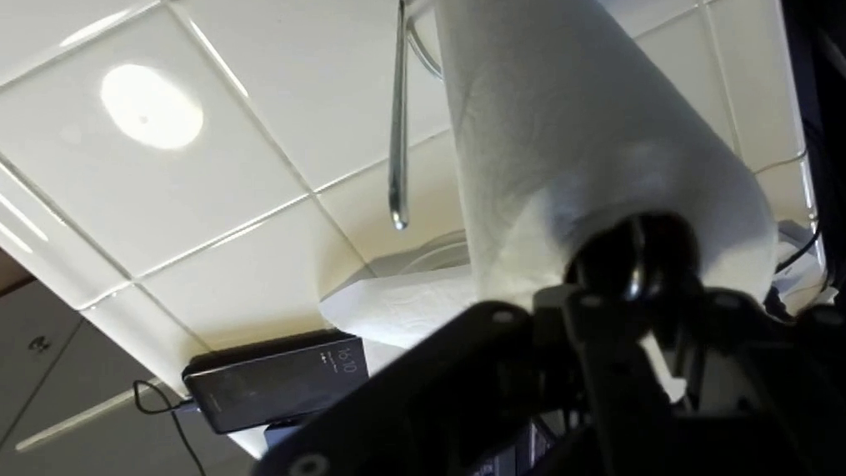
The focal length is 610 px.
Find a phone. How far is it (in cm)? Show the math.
Location: (280, 380)
Edges: (193, 400), (366, 366)
Span in the image = √((366 - 193)² + (400 - 366)²) = 176 px
True span ≈ 14.6 cm
Depth = focal length · true span / span in the image = 610 · 14.6 / 176 = 50.6 cm
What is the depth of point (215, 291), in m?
0.48
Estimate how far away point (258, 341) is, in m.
0.51
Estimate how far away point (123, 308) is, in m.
0.47
